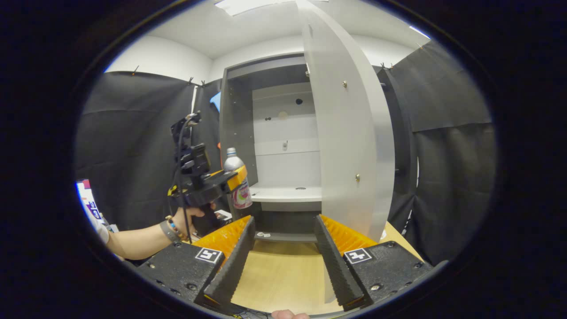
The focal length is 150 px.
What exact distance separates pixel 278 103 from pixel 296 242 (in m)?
0.769

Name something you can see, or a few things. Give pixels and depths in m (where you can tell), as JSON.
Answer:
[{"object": "pale wooden tabletop", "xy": [284, 274]}, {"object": "cabinet shelf", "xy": [288, 194], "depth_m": 0.523}, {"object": "open door", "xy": [350, 146]}, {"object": "white wall", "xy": [160, 55]}]

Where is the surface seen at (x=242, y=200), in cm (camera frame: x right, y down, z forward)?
(-10.0, 10.4, 32.1)

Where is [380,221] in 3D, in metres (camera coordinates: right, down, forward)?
(0.069, 0.048, 0.077)

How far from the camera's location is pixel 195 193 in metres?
0.214

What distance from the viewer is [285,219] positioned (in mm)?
673

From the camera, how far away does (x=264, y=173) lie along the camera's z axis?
30.67 inches

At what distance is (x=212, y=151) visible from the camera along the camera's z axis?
104.5cm

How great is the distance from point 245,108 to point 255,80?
0.573ft

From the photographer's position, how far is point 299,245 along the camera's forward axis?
586mm

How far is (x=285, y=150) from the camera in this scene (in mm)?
745

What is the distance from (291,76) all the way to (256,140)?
0.435 m

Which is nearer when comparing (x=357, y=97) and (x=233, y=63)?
(x=357, y=97)

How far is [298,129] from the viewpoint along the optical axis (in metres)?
0.723

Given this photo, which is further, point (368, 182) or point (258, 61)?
point (258, 61)

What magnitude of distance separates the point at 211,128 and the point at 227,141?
0.681 meters

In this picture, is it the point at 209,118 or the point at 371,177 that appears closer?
the point at 371,177

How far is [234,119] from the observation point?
58.4cm
